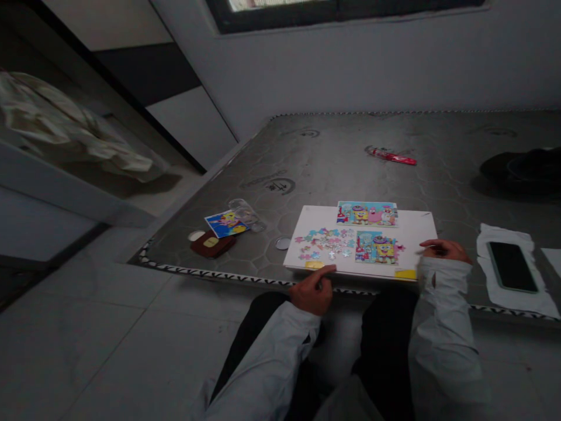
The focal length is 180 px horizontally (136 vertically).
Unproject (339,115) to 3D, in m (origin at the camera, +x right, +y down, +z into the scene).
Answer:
(0.404, -0.853, 1.192)

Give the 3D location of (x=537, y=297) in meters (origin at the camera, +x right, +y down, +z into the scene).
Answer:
(0.603, 0.277, 0.284)

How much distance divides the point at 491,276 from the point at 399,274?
0.963 ft

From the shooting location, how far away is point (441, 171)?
626 mm

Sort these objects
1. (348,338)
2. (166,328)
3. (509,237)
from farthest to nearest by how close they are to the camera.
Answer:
(166,328)
(348,338)
(509,237)

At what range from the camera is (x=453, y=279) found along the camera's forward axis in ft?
0.743

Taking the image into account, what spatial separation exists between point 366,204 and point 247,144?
946 millimetres

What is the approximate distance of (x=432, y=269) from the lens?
25.1 cm

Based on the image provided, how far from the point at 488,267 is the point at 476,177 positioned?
47.8cm

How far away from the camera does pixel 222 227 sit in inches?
27.34

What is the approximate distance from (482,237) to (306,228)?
0.526 m

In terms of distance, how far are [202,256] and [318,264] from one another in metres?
0.408

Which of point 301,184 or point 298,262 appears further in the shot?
point 301,184

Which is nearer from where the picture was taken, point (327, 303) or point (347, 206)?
point (327, 303)

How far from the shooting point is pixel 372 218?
423 mm

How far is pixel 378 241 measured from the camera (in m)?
0.378

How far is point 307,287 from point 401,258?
0.706 feet

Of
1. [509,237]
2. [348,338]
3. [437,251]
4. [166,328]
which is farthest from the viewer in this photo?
[166,328]

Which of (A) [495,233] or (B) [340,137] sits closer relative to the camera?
(A) [495,233]

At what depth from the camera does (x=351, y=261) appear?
37.2 centimetres

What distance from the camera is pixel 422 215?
382 mm

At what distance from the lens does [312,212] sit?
48.7cm

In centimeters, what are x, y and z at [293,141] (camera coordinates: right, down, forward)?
(8.3, -51.9, 106.0)
